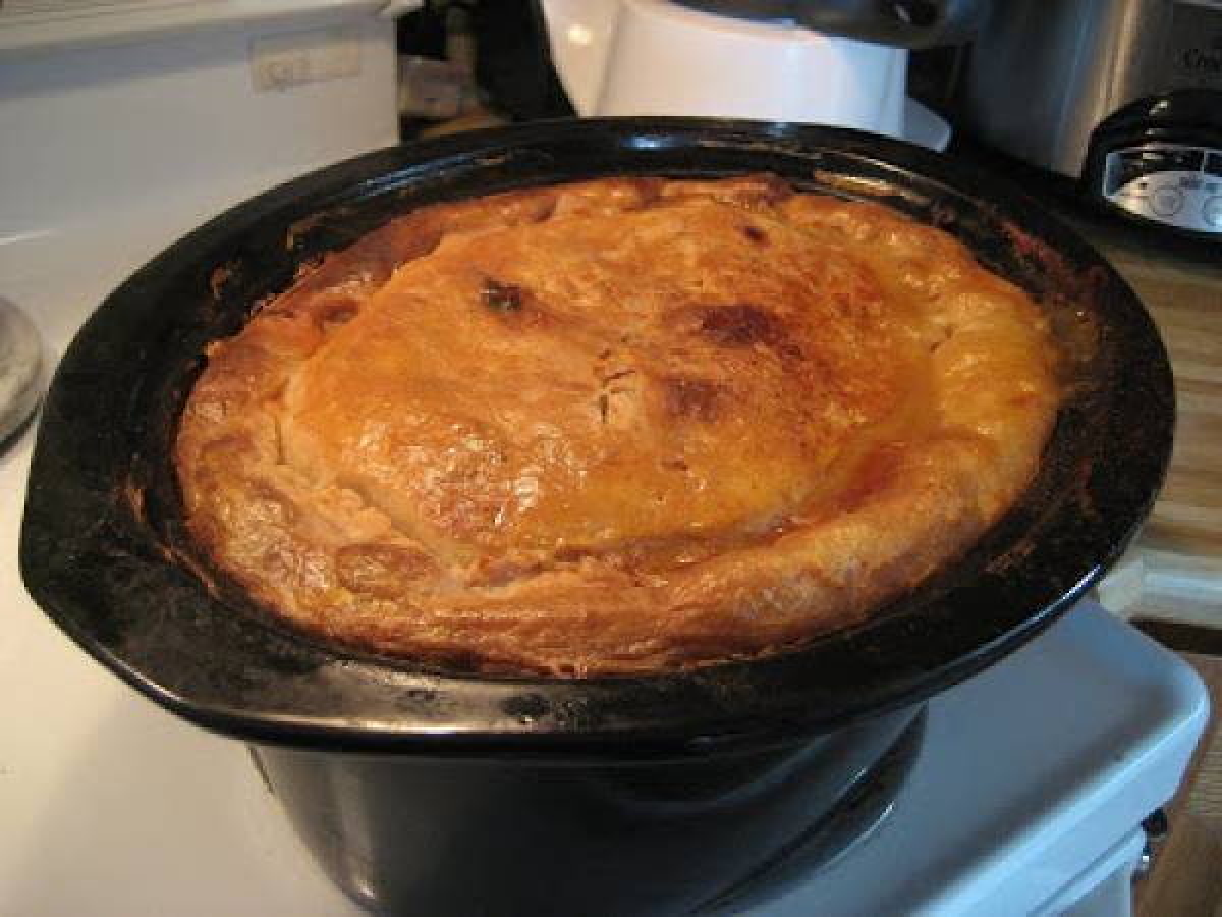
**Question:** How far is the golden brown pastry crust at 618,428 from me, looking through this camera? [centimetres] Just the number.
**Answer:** 54

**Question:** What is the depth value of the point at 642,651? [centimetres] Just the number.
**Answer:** 47

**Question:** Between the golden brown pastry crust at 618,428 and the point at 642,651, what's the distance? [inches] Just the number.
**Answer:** 4

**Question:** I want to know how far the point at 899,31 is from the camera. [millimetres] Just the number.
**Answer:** 735

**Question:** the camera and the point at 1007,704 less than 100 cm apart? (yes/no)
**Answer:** yes

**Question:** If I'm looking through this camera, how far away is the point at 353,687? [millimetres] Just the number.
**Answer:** 437

